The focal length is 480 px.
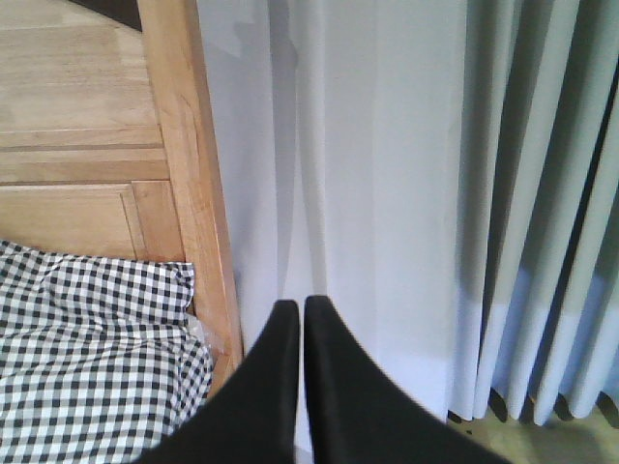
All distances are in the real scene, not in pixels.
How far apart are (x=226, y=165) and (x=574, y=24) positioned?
2.068 feet

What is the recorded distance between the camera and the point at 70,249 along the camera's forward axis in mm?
807

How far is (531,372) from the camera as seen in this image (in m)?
1.133

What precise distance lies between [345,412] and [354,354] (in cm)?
2.0

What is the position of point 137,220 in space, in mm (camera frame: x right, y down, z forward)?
(-260, 14, 775)

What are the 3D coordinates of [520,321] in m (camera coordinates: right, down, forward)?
(0.489, 0.242, 1.071)

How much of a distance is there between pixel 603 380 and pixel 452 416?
0.351m

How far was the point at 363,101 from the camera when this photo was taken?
76.6cm

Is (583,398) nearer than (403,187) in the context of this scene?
No

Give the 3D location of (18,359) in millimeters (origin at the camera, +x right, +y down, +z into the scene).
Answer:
(-379, 199, 654)

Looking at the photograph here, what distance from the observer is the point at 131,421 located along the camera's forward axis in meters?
0.601

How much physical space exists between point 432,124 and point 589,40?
30.2 cm

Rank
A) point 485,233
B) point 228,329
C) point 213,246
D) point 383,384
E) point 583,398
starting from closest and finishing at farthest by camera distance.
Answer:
point 383,384 → point 213,246 → point 228,329 → point 485,233 → point 583,398

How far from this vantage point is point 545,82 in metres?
0.804

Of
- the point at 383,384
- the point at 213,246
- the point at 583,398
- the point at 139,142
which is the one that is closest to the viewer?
the point at 383,384

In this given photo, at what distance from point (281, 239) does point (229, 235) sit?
0.096 metres

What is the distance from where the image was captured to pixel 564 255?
949 millimetres

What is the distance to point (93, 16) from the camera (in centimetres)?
64.3

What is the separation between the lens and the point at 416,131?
30.60 inches

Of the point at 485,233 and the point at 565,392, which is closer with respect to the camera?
the point at 485,233

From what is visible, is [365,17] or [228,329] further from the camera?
[228,329]

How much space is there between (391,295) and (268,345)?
818 millimetres

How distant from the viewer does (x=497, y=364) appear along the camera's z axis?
3.767 feet
